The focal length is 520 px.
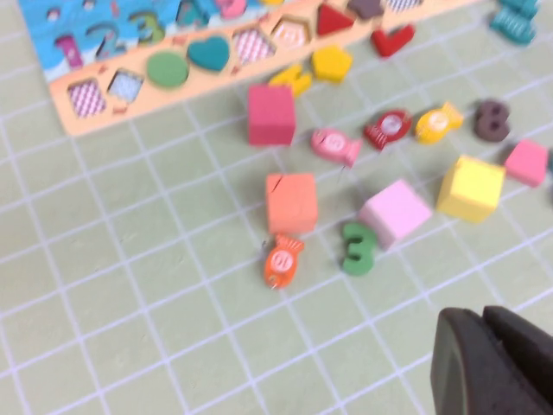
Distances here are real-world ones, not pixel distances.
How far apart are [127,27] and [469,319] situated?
0.454 meters

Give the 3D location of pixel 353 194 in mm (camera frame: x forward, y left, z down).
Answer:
(424, -61, -15)

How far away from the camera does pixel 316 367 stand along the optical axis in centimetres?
37.0

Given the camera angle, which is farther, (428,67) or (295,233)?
(428,67)

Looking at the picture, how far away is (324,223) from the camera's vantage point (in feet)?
1.356

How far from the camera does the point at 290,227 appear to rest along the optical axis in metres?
0.391

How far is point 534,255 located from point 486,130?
110 millimetres

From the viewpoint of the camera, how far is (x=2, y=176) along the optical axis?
421 mm

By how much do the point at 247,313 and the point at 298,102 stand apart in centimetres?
19.0

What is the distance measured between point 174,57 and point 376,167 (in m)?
0.200

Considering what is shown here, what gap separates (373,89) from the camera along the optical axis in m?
0.466

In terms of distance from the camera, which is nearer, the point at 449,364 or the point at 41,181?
the point at 449,364

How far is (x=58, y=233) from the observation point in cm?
40.4

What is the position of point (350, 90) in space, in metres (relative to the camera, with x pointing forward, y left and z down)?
(0.466, -0.064, -0.108)

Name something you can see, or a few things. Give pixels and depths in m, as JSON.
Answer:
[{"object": "board", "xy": [65, 120], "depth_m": 0.440}]

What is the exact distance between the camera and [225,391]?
36.3 cm

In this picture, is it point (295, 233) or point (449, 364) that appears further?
point (295, 233)

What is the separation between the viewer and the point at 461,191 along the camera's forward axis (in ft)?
1.279
